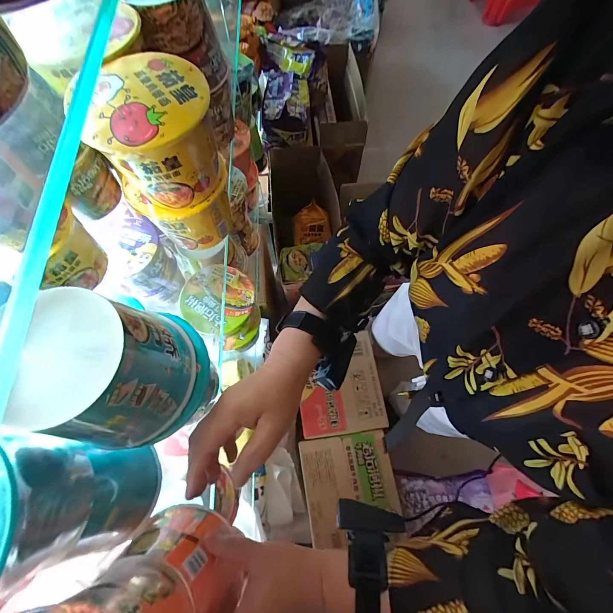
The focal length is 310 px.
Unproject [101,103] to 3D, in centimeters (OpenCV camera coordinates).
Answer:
(-19.8, -19.6, 30.1)

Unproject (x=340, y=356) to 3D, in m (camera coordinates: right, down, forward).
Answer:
(0.041, 0.060, 0.379)

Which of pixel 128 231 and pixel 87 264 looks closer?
pixel 87 264

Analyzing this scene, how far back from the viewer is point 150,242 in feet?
2.024

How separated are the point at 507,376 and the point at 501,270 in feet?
0.292

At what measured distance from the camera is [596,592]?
0.766ft

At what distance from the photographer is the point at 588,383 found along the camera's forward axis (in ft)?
0.671

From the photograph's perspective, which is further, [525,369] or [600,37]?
[525,369]

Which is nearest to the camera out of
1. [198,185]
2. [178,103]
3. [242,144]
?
[178,103]

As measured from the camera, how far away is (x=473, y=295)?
255 mm

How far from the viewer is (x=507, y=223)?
0.711ft

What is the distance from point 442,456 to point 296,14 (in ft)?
7.523

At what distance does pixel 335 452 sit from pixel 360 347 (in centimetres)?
28.7

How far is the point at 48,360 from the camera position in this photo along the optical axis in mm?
228

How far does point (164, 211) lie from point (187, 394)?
0.239m

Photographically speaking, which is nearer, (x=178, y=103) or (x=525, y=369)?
(x=525, y=369)

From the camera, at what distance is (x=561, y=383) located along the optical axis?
0.221 m

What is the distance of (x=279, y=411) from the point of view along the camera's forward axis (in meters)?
0.299

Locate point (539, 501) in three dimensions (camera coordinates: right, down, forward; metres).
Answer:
(0.223, 0.187, 0.299)

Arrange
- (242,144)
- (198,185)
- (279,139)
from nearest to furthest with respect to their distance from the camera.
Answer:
(198,185) → (242,144) → (279,139)

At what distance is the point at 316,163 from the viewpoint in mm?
1027

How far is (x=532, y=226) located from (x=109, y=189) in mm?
568

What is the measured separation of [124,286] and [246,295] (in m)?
0.289
